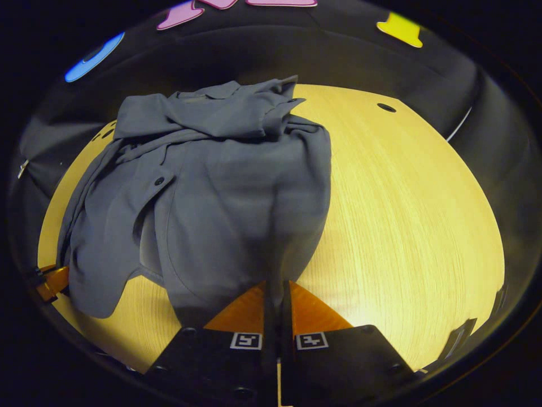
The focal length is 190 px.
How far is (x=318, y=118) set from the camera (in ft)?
0.974

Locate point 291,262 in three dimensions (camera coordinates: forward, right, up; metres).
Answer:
(0.150, 0.017, -0.058)

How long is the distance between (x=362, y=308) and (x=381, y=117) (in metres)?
0.420

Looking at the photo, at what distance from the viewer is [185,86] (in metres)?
0.398

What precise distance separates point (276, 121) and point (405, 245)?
0.729 feet

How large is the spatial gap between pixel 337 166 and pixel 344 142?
0.222 ft

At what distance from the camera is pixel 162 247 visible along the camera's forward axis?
152mm

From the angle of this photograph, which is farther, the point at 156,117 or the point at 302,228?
the point at 156,117

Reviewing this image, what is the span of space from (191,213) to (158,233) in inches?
1.71

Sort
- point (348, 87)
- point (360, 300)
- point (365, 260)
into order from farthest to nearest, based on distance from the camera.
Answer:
point (348, 87), point (365, 260), point (360, 300)

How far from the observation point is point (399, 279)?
0.132 metres

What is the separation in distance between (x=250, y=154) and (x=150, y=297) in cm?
22.7

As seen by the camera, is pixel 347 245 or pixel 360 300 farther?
pixel 347 245

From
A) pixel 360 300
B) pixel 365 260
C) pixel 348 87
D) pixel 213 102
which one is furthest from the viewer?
pixel 348 87

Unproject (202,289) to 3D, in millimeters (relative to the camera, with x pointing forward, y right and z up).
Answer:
(136, -61, -85)

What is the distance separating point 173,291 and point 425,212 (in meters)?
0.306

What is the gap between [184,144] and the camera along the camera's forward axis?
0.819 feet

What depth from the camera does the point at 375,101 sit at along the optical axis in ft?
1.221

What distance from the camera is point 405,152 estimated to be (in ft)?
0.784

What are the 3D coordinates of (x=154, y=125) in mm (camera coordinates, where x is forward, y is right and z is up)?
(252, -213, 163)

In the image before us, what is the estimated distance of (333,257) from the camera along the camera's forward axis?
0.505 feet

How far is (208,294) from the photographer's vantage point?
5.26 inches
